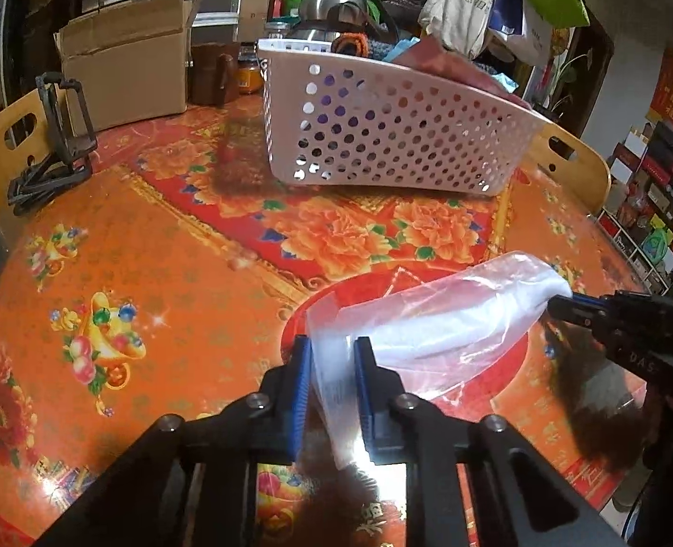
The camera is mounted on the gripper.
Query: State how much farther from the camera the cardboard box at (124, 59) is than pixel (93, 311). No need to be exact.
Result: It's 0.11 meters farther away.
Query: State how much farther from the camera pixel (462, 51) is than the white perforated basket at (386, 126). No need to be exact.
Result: It's 0.46 meters farther away.
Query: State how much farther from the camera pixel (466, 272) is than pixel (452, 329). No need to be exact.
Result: It's 0.04 meters farther away.
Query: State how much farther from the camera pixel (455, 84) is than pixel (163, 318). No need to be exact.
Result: It's 0.03 meters farther away.
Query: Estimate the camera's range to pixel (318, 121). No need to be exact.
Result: I'd say 0.19 meters.
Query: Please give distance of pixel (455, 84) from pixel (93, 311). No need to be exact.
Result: Estimated: 0.30 meters.
